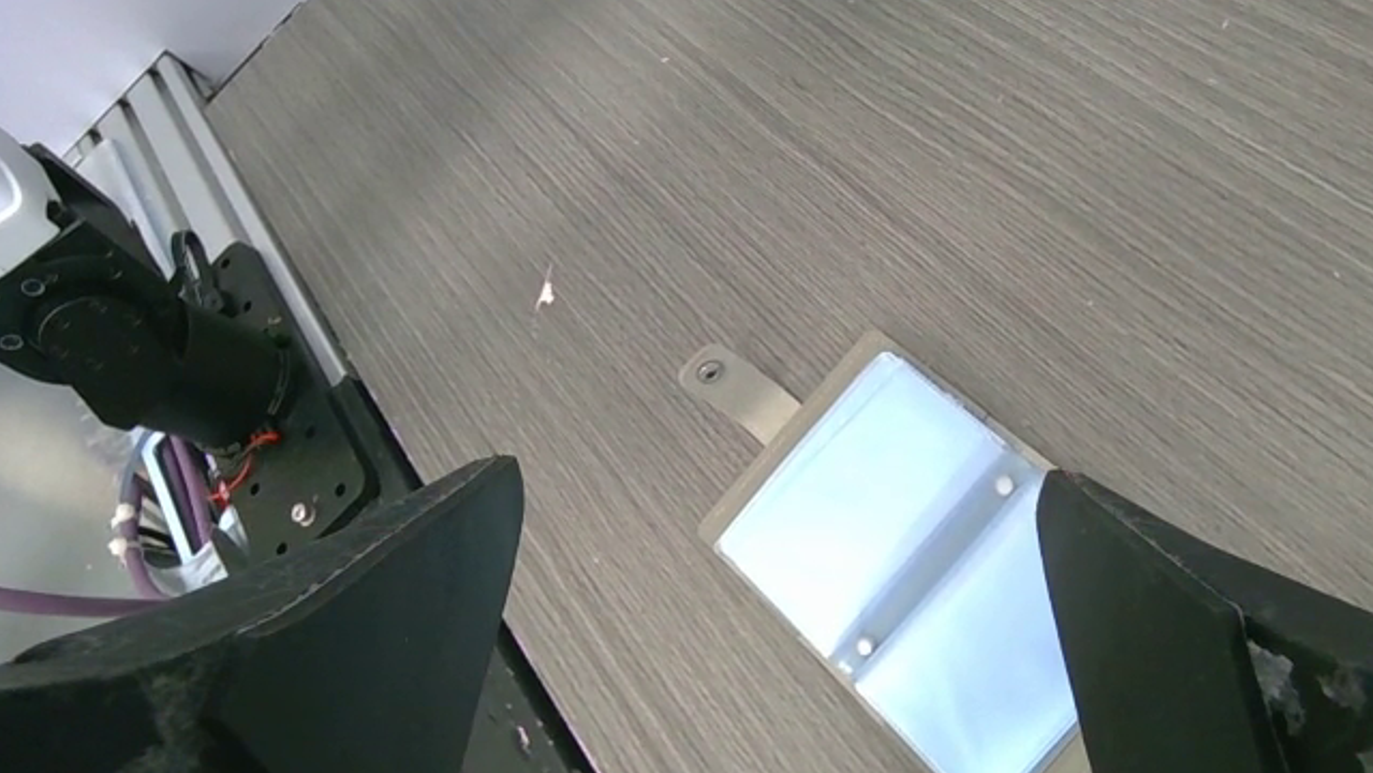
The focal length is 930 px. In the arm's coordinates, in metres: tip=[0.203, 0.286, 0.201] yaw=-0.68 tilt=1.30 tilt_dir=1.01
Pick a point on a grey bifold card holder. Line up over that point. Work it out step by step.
Grey bifold card holder: pixel (874, 520)
Going straight down, the gripper lands at: (984, 631)
Offset right in the picture ≈ -0.035 m
Offset up in the picture ≈ 0.039 m
Picture right, in the arm's axes = (cos(yaw), sin(yaw)) = (cos(-0.68), sin(-0.68)) = (0.778, -0.629)
Picture up, in the arm's axes = (-sin(yaw), cos(yaw)) = (0.629, 0.778)
Move = offset right × picture right + offset up × picture up = -0.035 × (0.778, -0.629) + 0.039 × (0.629, 0.778) = (-0.003, 0.052) m
Goal = tip + move = (0.203, 0.286) + (-0.003, 0.052) = (0.200, 0.338) m
Length of the move = √((-0.003)² + 0.052²) = 0.052 m
Lined up before moving (within 0.02 m)? 0.052 ≥ 0.02, so no
